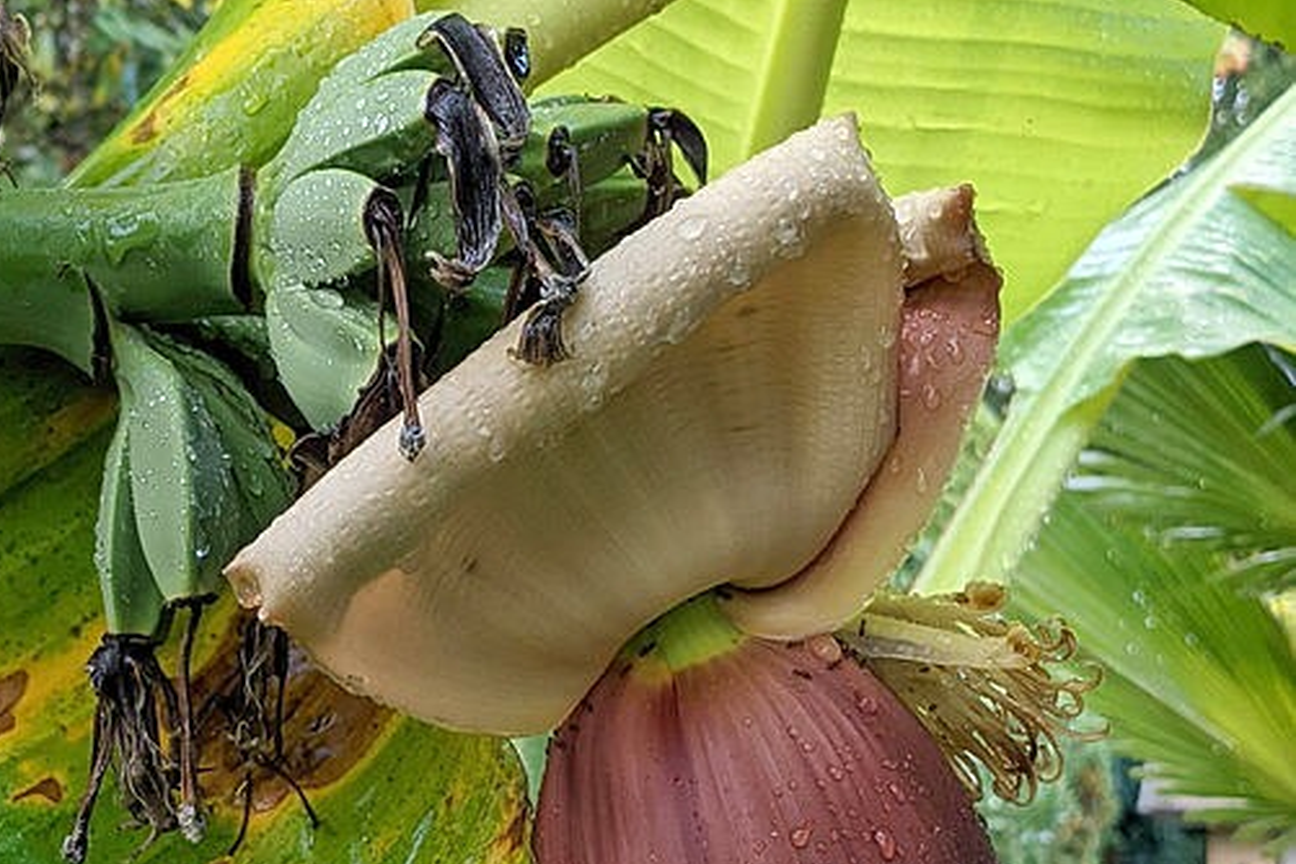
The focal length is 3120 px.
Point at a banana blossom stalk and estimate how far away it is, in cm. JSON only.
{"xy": [777, 834], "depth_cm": 60.9}
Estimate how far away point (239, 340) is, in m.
0.60
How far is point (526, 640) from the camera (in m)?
0.59
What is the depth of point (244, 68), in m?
0.63
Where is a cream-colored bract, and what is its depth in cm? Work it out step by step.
Location: (616, 451)
Edge pixels: (327, 668), (948, 208)
Size in the image = √((948 - 327)² + (668 - 208)²) = 773 px
Physical size ≈ 13.7 cm
Depth = focal length × physical size / size in the image = 3120 × 13.7 / 773 = 55.3 cm
